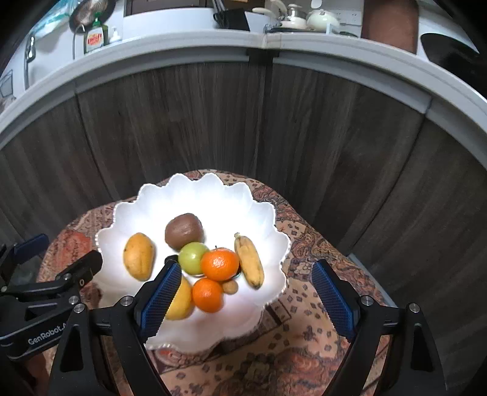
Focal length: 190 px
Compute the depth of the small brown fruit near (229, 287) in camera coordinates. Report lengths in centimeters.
Its depth is about 23.4 centimeters.
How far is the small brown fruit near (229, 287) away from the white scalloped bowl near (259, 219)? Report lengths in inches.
It's about 4.4 inches.
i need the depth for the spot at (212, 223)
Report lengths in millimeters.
I'd say 322 millimeters.
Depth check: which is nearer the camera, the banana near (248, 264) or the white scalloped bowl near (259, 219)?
Going with the banana.
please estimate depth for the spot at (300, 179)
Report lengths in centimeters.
Its depth is about 42.7 centimeters.
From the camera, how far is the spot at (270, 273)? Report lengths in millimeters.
Its depth is about 237 millimeters.
